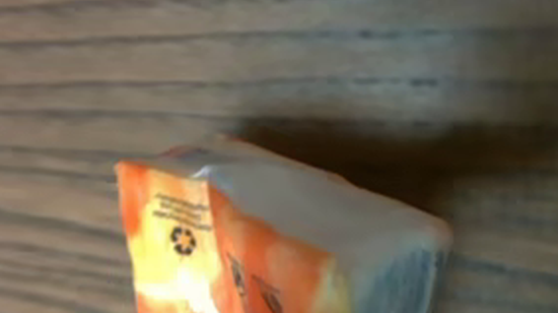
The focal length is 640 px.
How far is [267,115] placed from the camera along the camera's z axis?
0.13m

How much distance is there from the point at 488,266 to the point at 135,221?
0.228ft

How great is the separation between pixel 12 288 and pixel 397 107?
10.8cm

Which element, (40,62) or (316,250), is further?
(40,62)

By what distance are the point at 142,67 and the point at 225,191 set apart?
4.8cm

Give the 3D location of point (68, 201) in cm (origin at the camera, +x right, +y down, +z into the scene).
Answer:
(-4.9, 1.1, 15.3)

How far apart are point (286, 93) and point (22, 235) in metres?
0.08

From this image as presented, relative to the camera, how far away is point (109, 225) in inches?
5.95

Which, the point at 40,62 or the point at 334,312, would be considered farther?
the point at 40,62

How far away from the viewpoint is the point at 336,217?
0.329 ft

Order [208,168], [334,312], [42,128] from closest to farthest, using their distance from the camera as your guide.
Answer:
[334,312], [208,168], [42,128]

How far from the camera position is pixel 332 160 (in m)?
0.13

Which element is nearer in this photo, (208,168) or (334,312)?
(334,312)

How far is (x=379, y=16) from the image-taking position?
12.3 centimetres

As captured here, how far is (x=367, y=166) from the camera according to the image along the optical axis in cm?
12.9

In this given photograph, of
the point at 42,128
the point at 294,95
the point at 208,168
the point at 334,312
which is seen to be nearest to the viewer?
the point at 334,312

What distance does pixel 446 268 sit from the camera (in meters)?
0.13

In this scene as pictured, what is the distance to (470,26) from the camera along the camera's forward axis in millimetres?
118

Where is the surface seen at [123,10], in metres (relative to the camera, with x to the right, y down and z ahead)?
(-0.032, -0.030, 0.138)

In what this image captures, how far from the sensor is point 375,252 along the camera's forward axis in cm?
9.4

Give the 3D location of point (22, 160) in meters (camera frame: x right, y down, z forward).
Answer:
(-0.060, 0.001, 0.155)

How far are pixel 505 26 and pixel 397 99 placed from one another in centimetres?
2.4
